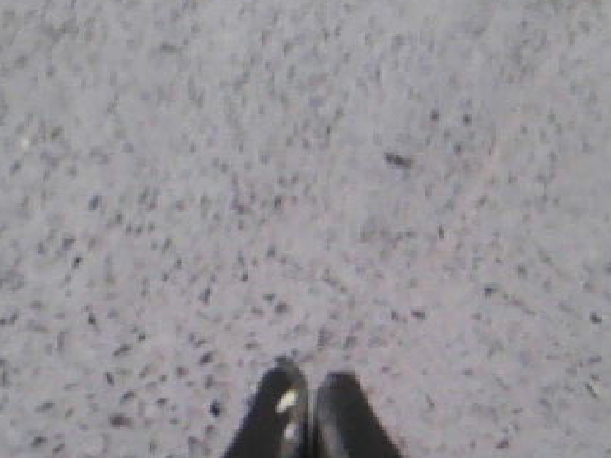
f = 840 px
Q: Could you check if the spot at pixel [348, 92] is closer to the camera than 0.38 m? (Y/N)
A: Y
Q: What's the z-distance of the spot at pixel [71, 45] from the camera? I need it in metres. Number only.
A: 0.180
Q: From this vantage point, how far off is the spot at pixel [512, 38]? I need it in metres. Number only.
A: 0.215
Q: What's the depth to the spot at pixel [50, 219]? I need it in metres. Number only.
A: 0.151
Q: Q: distance between the spot at pixel [400, 321] and the spot at pixel [50, 219]? I need it in metres. Number only.
A: 0.066
Q: Give me the direct distance from the spot at pixel [505, 276] to the spot at pixel [348, 92]. I need it in metres. Number only.
A: 0.055
Q: i need the depth for the spot at pixel [400, 321]
I need it in metres. Number only.
A: 0.154
Q: Estimate the camera's range to the spot at pixel [513, 240]. I need it in metres. Number only.
A: 0.172
